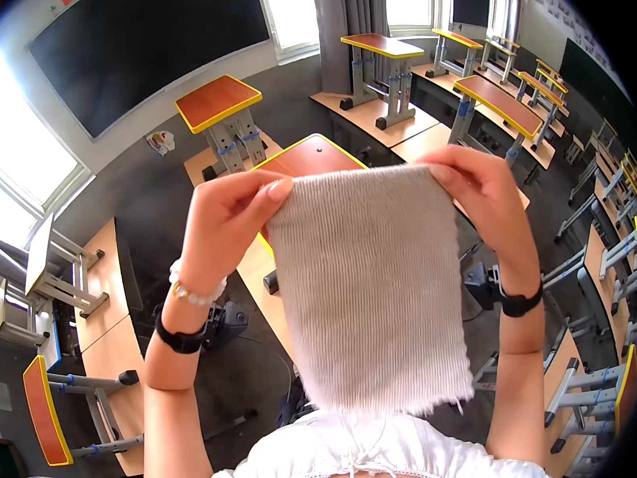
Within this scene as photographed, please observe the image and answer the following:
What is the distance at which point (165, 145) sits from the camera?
39.00 inches

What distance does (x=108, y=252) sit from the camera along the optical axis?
0.908 metres

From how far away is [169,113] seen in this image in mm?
879

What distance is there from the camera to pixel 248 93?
64.6 cm

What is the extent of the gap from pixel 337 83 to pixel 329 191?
138.2 centimetres

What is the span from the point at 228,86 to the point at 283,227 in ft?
2.512

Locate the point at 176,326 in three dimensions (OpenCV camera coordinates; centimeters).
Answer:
(-13.7, 8.5, 19.8)

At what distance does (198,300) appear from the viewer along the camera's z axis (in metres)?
0.178

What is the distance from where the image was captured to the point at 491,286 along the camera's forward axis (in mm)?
235

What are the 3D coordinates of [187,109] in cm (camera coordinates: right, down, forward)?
(-42.0, -44.4, 64.8)

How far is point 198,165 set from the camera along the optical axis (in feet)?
3.406

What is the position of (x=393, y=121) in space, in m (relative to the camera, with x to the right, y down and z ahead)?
(0.389, -0.594, 1.097)

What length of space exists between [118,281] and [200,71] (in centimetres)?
102.5

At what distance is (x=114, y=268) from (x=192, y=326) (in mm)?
1082

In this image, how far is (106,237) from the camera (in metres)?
0.955

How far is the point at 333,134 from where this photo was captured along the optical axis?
1.605 m
